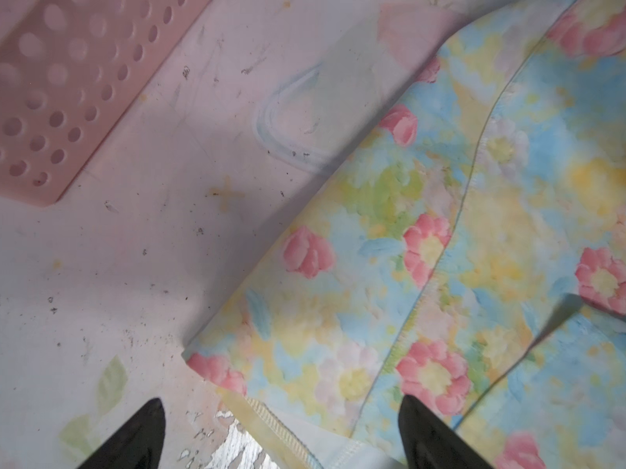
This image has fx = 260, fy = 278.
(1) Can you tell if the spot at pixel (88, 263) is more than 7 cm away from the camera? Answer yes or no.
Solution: yes
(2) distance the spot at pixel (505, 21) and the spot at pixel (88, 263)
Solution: Looks like 33.8 cm.
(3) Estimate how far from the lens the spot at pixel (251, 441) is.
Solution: It's about 16.5 cm away.
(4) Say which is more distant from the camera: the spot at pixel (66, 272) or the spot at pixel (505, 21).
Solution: the spot at pixel (505, 21)
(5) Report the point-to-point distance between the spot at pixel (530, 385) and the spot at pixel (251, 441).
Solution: Around 19.3 cm, point to point.
